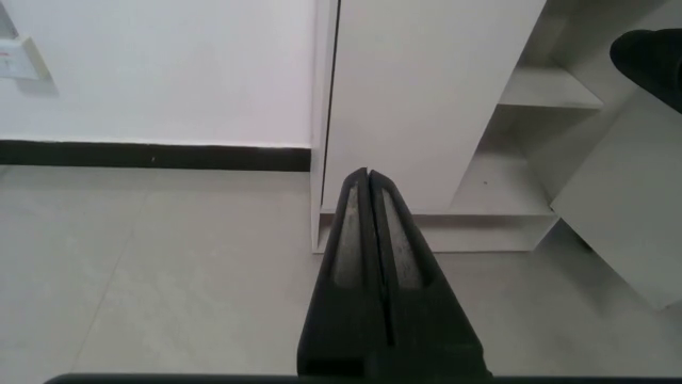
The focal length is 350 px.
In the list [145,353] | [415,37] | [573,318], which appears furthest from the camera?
[573,318]

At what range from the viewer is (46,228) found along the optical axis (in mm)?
556

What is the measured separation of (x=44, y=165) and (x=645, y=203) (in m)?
0.949

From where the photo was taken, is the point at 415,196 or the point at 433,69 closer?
the point at 433,69

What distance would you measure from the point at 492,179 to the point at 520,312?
222mm

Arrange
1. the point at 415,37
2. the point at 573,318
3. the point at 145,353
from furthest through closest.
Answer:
1. the point at 573,318
2. the point at 145,353
3. the point at 415,37

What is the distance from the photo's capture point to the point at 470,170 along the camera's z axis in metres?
0.595

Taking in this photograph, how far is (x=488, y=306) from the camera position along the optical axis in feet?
1.836

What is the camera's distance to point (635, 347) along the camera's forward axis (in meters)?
0.536

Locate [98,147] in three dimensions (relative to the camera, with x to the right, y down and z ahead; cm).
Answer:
(-43.1, -8.3, 62.0)

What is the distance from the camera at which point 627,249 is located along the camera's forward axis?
0.446 m

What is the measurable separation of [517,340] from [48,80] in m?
0.837

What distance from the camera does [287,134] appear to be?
0.648m

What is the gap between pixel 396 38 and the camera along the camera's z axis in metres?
0.341

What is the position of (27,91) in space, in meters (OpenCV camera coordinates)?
(-0.496, -0.163, 0.550)

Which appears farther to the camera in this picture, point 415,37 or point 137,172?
point 137,172

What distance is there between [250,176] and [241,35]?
259 millimetres

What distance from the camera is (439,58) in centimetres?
35.9

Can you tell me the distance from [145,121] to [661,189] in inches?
29.77

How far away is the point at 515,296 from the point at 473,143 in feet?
0.993

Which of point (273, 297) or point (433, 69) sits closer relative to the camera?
point (433, 69)

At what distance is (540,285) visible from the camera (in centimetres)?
60.1

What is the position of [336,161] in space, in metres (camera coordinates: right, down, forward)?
(-0.002, -0.041, 0.440)
